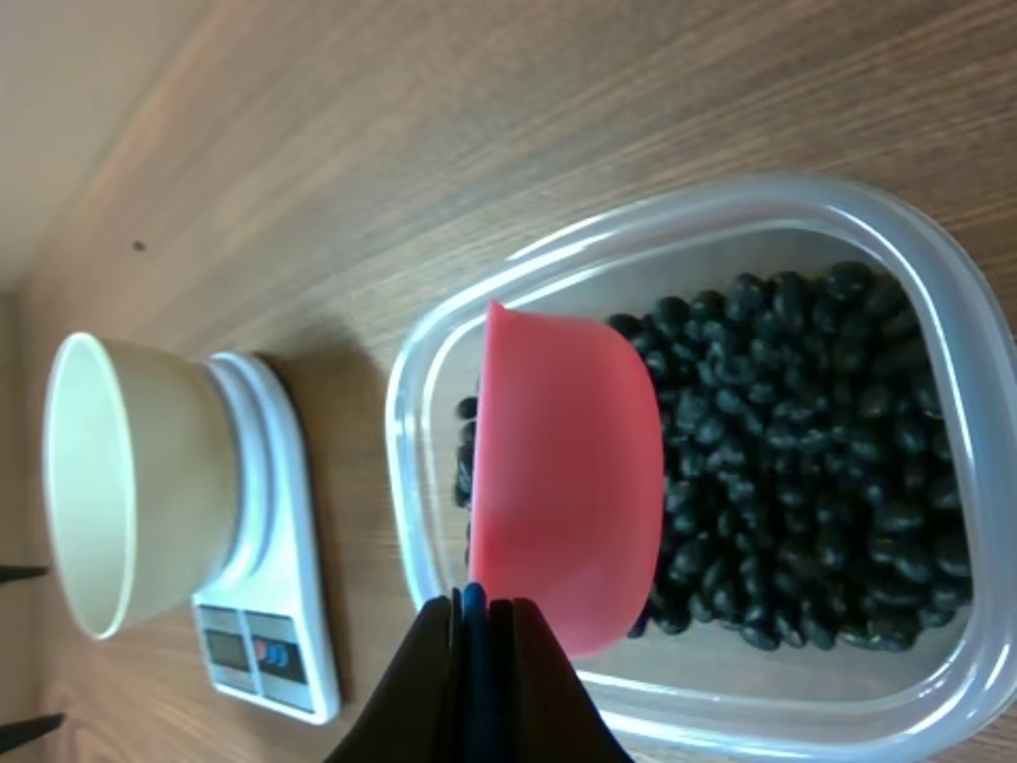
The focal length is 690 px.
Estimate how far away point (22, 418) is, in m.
0.982
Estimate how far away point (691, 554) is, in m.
0.186
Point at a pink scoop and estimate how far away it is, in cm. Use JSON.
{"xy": [568, 469], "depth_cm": 12.3}
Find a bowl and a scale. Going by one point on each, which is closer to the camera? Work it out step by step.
Bowl: at (895, 713), depth: about 11.9 cm
Scale: at (259, 605), depth: about 40.2 cm
Comparison: 11.9 < 40.2
Answer: bowl
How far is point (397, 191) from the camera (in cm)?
33.3
